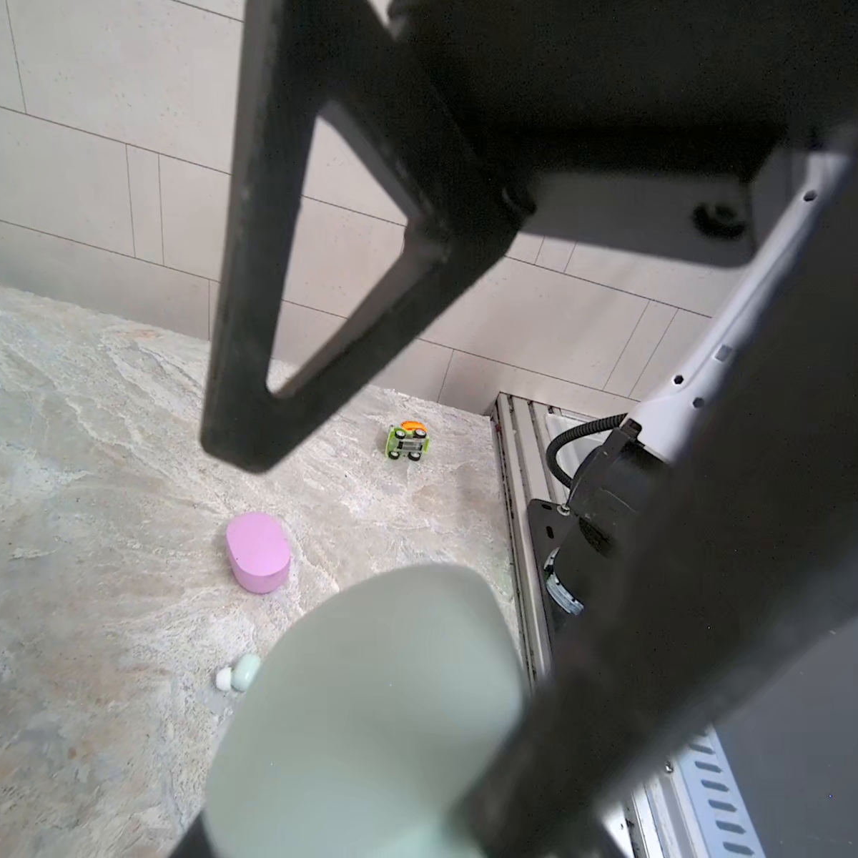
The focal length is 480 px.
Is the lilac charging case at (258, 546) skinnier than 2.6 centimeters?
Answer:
No
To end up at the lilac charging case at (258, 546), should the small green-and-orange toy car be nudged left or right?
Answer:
Left
